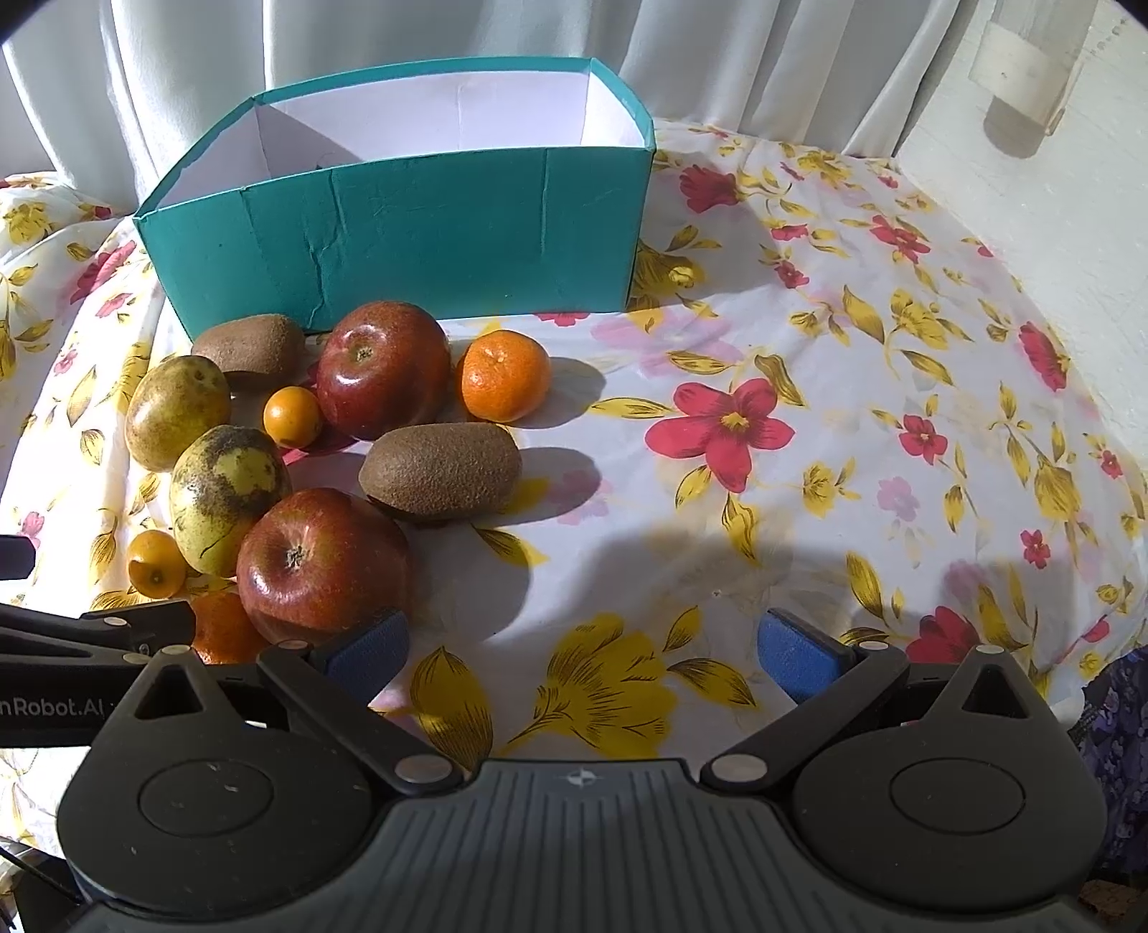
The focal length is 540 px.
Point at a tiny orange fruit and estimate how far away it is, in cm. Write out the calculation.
Pixel: (504, 370)
Opposite edges: (458, 376), (550, 376)
Size in the image = 550 - 458 = 92 px
Actual size ≈ 4.3 cm
Depth = focal length * actual size / size in the image = 540 * 4.3 / 92 = 25.2 cm
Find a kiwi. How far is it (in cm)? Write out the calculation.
Pixel: (424, 471)
Opposite edges: (436, 423), (444, 520)
Size in the image = sqrt((444 - 436)^2 + (520 - 423)^2) = 97 px
Actual size ≈ 3.9 cm
Depth = focal length * actual size / size in the image = 540 * 3.9 / 97 = 21.7 cm
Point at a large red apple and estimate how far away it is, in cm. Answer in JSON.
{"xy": [384, 364], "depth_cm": 22.0}
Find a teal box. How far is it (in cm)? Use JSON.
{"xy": [456, 186], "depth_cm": 22.1}
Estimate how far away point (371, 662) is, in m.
0.11
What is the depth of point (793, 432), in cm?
27.9
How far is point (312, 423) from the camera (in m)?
0.23
